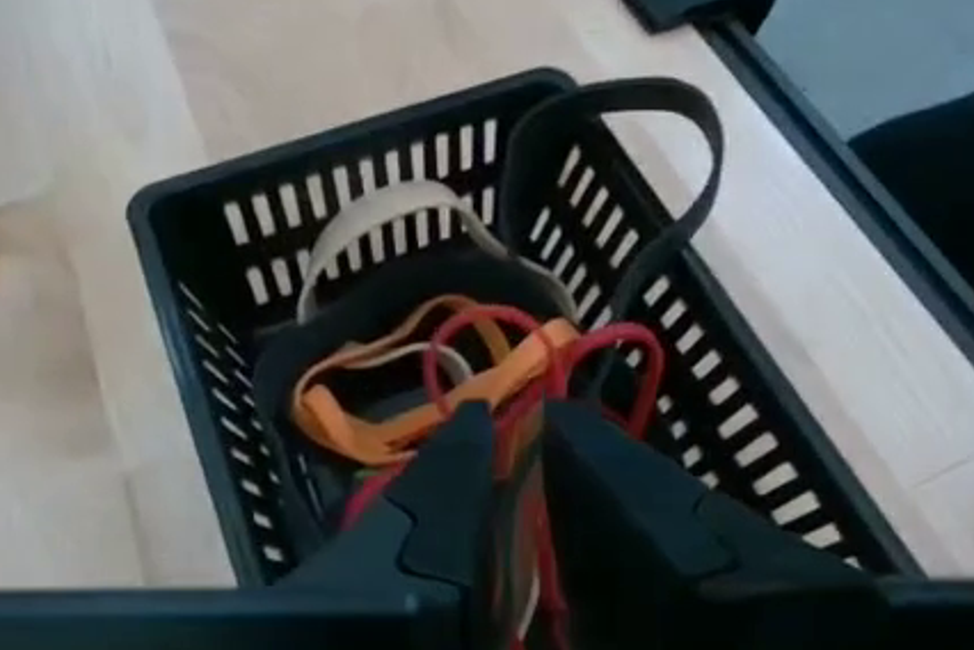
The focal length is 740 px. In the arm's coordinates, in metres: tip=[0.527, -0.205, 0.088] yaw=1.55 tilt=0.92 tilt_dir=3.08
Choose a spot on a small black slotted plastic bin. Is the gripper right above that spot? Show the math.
Small black slotted plastic bin: at (232, 218)
Going straight down, the gripper lands at: (465, 556)
Gap right in the image ≈ -0.060 m
Gap up in the image ≈ 0.070 m
Image right, in the arm's axes = (cos(yaw), sin(yaw)) = (cos(1.55), sin(1.55)) = (0.021, 1.000)
Image up, in the arm's axes = (-sin(yaw), cos(yaw)) = (-1.000, 0.021)
Move = gap right · image right + gap up · image up = -0.060 · (0.021, 1.000) + 0.070 · (-1.000, 0.021) = (-0.071, -0.059) m
Goal = tip + move = (0.527, -0.205) + (-0.071, -0.059) = (0.456, -0.264) m
Distance to move = √((-0.071)² + (-0.059)²) = 0.092 m
Lined up (within 0.02 m)? 0.092 ≥ 0.02, so no
